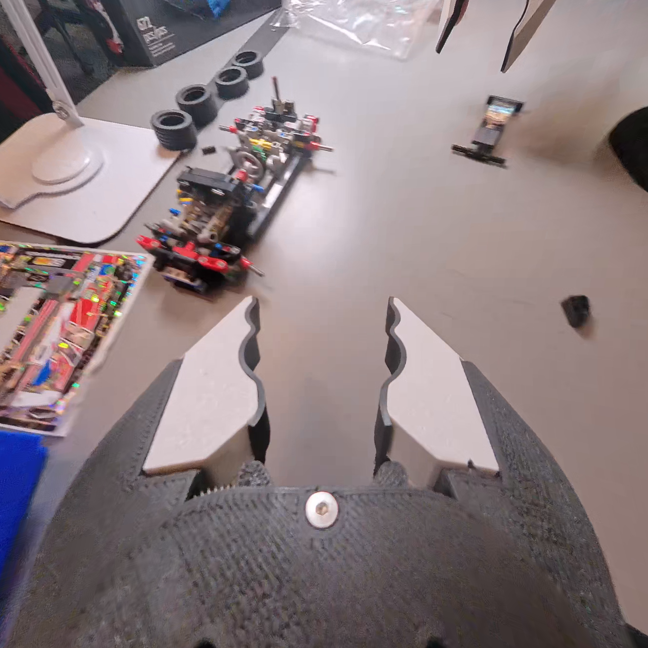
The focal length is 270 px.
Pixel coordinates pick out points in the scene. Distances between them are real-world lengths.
point (579, 406) ↔ point (50, 234) distance = 485mm
point (478, 404) ↔ point (156, 55) distance = 577mm
point (293, 31) ↔ point (60, 168) distance = 381mm
point (579, 406) depth = 188mm
